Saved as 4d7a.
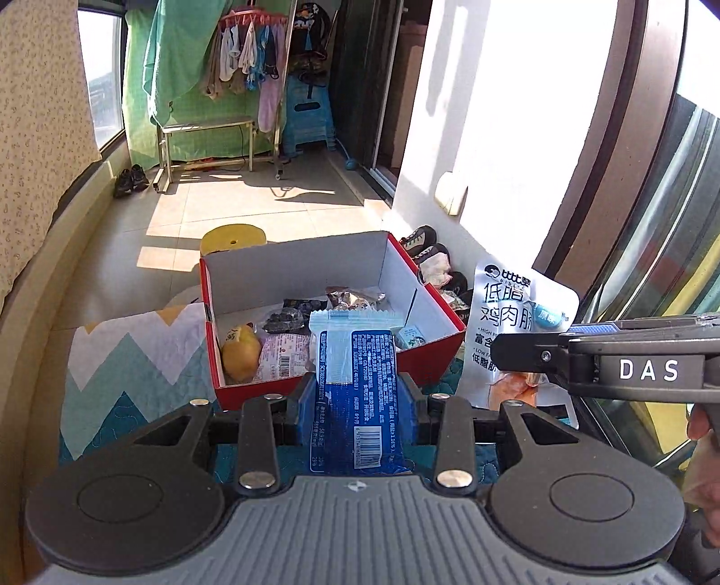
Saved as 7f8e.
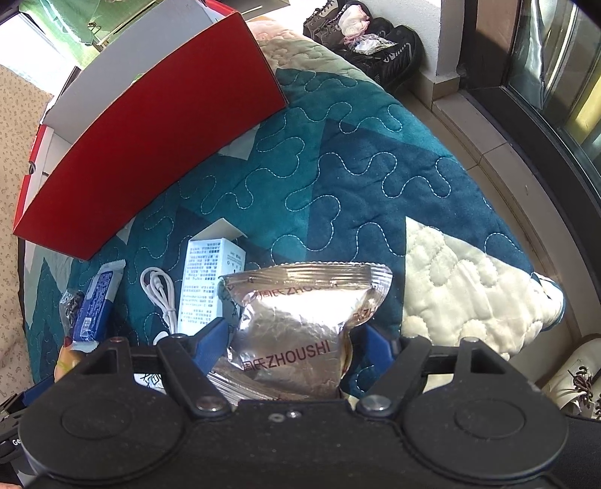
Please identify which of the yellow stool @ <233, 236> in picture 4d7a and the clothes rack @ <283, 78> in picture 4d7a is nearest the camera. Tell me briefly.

the yellow stool

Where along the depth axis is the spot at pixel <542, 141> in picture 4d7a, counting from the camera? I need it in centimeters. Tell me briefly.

61.1 cm, roughly.

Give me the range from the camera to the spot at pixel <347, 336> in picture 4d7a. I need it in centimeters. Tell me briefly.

15.1 cm, roughly.

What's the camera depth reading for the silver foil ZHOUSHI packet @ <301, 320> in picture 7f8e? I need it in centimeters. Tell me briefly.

11.5 cm, roughly.

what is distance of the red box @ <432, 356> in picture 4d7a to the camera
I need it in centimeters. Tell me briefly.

It's roughly 37.0 cm from the lens.

